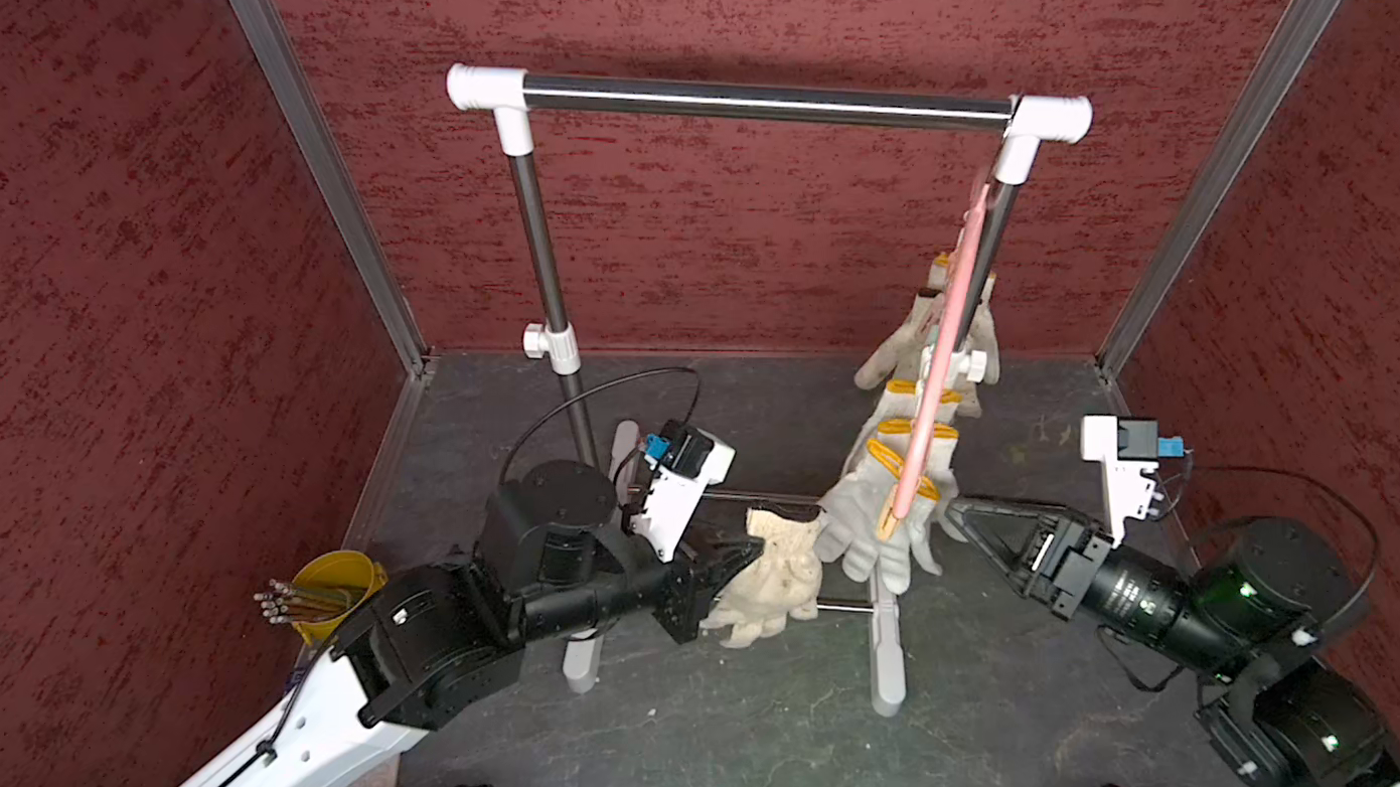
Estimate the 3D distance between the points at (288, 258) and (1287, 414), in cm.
124.9
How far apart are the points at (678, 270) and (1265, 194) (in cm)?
78.6
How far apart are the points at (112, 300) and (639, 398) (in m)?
0.664
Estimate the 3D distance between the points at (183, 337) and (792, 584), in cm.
66.2
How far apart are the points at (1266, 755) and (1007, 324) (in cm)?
88.8
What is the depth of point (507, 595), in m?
0.423
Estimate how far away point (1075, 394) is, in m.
1.193
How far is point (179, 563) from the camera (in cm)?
73.8
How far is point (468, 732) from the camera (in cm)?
85.5
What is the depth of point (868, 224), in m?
1.056
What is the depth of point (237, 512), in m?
0.826
